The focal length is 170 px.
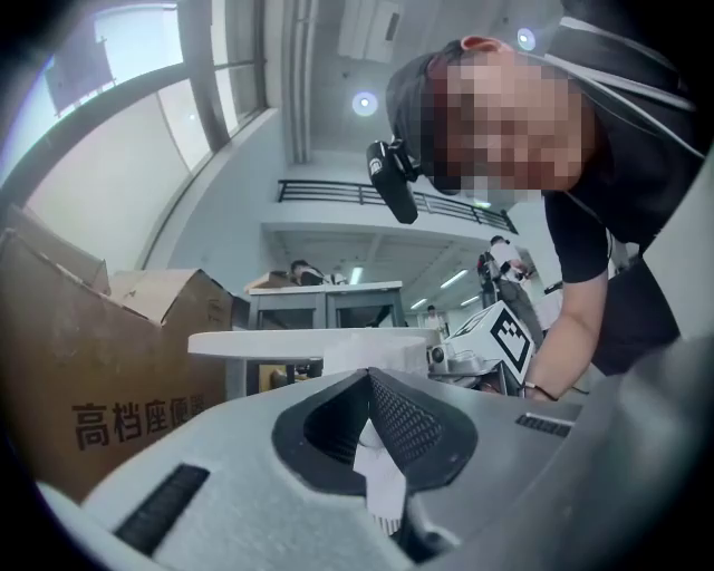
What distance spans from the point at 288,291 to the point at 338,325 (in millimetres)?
315

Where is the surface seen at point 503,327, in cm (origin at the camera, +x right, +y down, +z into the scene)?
(14.6, 4.4, 14.0)

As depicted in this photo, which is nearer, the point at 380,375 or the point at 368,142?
the point at 380,375

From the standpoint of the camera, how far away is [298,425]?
49 millimetres

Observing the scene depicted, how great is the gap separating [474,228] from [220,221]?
4.311m

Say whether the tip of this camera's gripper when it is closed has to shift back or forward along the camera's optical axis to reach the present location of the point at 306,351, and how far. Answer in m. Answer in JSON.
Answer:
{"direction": "forward", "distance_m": 0.042}

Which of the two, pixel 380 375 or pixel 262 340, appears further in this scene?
pixel 262 340

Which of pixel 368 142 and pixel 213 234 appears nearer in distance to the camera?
pixel 213 234

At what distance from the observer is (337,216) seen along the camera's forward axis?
2.732 m

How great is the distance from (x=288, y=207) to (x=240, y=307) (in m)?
2.526

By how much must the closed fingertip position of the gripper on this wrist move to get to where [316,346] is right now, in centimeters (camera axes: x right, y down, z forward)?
(-5.2, 0.7, 4.6)

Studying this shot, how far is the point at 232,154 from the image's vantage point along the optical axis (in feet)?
4.453

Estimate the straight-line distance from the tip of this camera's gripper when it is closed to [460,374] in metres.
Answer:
0.106

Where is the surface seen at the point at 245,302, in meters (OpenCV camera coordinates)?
(-0.611, 0.095, 0.788)

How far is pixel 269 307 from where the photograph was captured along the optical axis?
0.797m

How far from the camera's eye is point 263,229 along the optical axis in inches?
104.18

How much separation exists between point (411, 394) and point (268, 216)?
10.531 feet

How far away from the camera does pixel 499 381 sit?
11.2cm

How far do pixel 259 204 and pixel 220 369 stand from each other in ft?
9.008

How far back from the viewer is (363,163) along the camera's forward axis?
139.97 inches

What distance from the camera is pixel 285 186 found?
3.140 m

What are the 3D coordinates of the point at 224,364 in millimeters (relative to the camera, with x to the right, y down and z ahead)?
(-533, 310, 515)

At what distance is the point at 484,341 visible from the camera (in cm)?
13.4

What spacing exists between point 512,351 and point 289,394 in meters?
0.188

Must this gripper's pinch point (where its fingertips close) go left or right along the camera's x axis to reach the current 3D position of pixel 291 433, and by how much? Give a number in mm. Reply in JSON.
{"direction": "left", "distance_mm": 32}

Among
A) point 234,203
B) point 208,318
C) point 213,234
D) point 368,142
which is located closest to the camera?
point 208,318

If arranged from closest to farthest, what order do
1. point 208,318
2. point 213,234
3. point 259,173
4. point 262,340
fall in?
point 262,340
point 208,318
point 213,234
point 259,173
